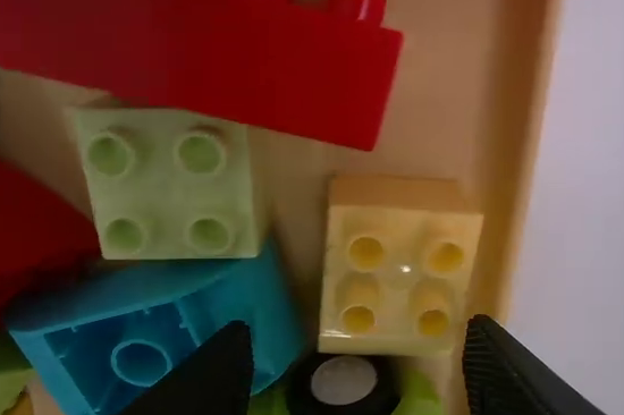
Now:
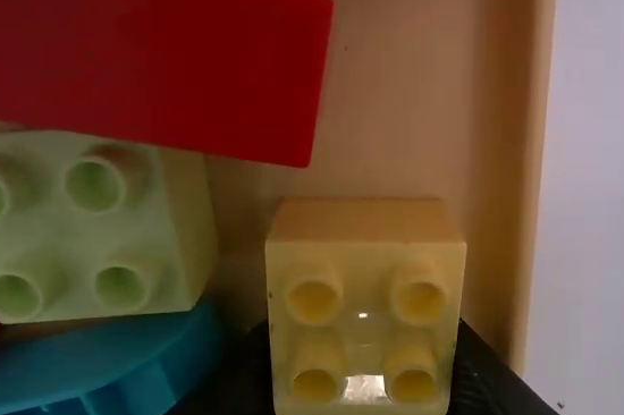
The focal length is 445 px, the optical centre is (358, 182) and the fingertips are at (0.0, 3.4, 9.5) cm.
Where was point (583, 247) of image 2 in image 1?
[565, 230]
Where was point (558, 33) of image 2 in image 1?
[558, 59]
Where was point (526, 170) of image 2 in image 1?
[525, 164]
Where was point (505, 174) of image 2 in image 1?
[507, 166]
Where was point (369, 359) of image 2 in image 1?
[399, 302]
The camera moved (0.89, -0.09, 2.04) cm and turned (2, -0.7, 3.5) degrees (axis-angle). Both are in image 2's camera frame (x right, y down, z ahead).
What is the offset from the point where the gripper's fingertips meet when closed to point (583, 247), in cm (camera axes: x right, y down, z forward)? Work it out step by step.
Same point in image 1: (565, 230)
Lens distortion: small
Corrected for the turn = (565, 230) rotated by (-2, 0.7, -3.5) degrees = (576, 233)
Parallax in y = 233 - 247 = -14 px
Pixels from centre = 233 - 182 = 51 px
Depth = (focal length * move down - pixels from centre * move ahead) / parallax = (445 * (-0.09) - 51 * 2.04) / (-14) = (-40.05 - 104.04) / (-14) = -144.09 / (-14) = 10.3 cm
Right of the camera = (x - centre x) * depth / focal length = (583 - 358) * 10.3 / 445 = 5.2 cm
Down from the camera = (y - centre y) * depth / focal length = (247 - 182) * 10.3 / 445 = 1.5 cm
Offset = (right, down, depth) - fingertips = (5.2, 1.5, 10.3) - (0.0, 3.4, 9.5) = (5.2, -1.9, 0.8) cm
Between the fingers? no
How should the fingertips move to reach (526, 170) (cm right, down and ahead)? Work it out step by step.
Same point in image 1: (525, 164)
Lens distortion: small
Corrected for the turn = (525, 164) rotated by (-2, 0.7, -3.5) degrees = (530, 169)
Parallax in x = 530 - 526 = 4 px, too small to triangulate
Depth ≈ 8.5 cm
Right of the camera = (x - centre x) * depth / focal length = (526 - 358) * 8.5 / 445 = 3.2 cm
Down from the camera = (y - centre y) * depth / focal length = (170 - 182) * 8.5 / 445 = -0.2 cm
Offset = (right, down, depth) - fingertips = (3.2, -0.2, 8.5) - (0.0, 3.4, 9.5) = (3.2, -3.6, -1.0) cm
Between the fingers? no
